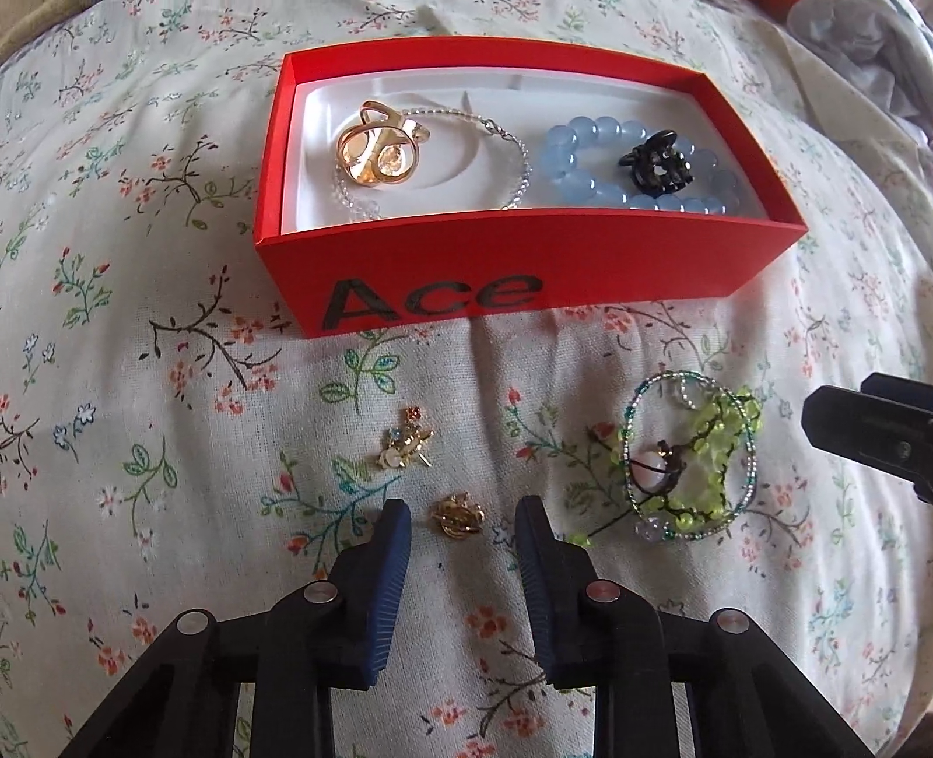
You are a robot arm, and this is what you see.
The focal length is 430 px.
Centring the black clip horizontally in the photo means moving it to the left.
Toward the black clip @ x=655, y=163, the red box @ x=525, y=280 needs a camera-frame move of 2 in right, 2 in up and 0 in back.
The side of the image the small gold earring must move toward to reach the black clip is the right.
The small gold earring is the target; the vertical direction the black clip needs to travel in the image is down.
